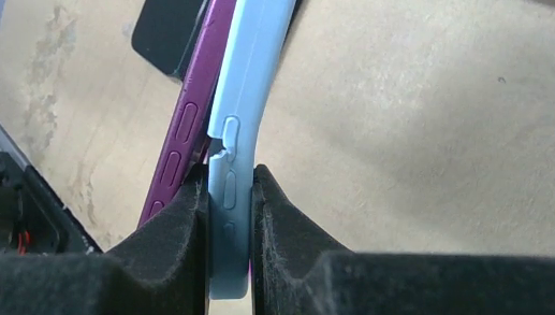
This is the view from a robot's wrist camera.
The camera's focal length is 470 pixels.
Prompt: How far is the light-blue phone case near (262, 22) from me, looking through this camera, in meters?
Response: 0.10 meters

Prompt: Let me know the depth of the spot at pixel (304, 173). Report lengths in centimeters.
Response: 26 centimeters

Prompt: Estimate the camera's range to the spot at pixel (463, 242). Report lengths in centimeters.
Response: 20 centimeters

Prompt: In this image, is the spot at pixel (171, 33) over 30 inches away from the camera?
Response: No

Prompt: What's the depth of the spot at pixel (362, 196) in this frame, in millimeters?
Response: 235 millimeters

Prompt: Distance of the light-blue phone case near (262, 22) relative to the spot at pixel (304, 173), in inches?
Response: 7 inches

